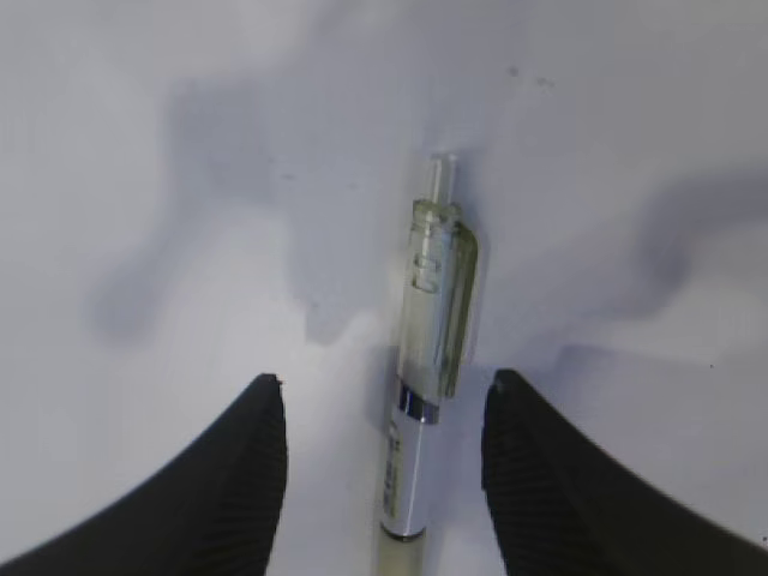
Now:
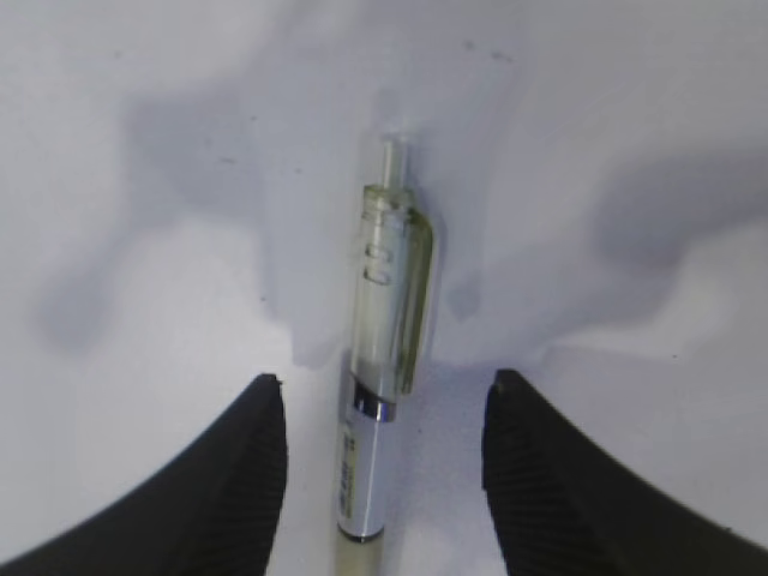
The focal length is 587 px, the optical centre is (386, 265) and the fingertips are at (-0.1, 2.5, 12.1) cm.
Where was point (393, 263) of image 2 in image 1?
[440, 272]
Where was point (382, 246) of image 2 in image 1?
[430, 256]
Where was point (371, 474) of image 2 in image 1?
[414, 474]
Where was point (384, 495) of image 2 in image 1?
[427, 495]
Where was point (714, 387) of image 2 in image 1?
[744, 394]
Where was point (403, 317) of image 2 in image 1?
[448, 323]
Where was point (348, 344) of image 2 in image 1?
[396, 349]
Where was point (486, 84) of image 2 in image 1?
[528, 107]
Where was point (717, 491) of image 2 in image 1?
[746, 497]
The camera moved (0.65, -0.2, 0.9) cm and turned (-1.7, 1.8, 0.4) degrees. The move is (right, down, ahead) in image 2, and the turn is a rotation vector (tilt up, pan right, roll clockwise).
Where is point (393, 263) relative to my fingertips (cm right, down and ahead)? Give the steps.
In image 1: (440, 272)
Lens distortion: small
Without the rotation = (440, 272) rotated by (1.7, -1.8, -0.4) degrees = (421, 254)
Disparity in x = 421 - 393 = 28 px
Pixels from centre = 421 - 386 = 35 px
Depth = (focal length · move right - pixels from centre · move ahead) / disparity = (587 · 0.65 - 35 · 0.9) / 28 = (381.55 - 31.5) / 28 = 350.05 / 28 = 12.5 cm
Right of the camera = (x - centre x) · depth / focal length = (393 - 386) · 12.5 / 587 = 0.1 cm
Down from the camera = (y - centre y) · depth / focal length = (263 - 265) · 12.5 / 587 = 0.0 cm
From the fingertips = (right, down, depth) - fingertips = (0.1, 0.0, 12.5) - (-0.1, 2.5, 12.1) = (0.2, -2.5, 0.4) cm
Between the fingers? no
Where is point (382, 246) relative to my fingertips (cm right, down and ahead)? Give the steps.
In image 1: (430, 256)
Lens distortion: small
Without the rotation = (430, 256) rotated by (1.7, -1.8, -0.4) degrees = (411, 238)
Disparity in x = 411 - 382 = 29 px
Pixels from centre = 411 - 386 = 25 px
Depth = (focal length · move right - pixels from centre · move ahead) / disparity = (587 · 0.65 - 25 · 0.9) / 29 = (381.55 - 22.5) / 29 = 359.05 / 29 = 12.4 cm
Right of the camera = (x - centre x) · depth / focal length = (382 - 386) · 12.4 / 587 = -0.1 cm
Down from the camera = (y - centre y) · depth / focal length = (246 - 265) · 12.4 / 587 = -0.4 cm
From the fingertips = (right, down, depth) - fingertips = (-0.1, -0.4, 12.4) - (-0.1, 2.5, 12.1) = (0.0, -2.9, 0.3) cm
Between the fingers? no
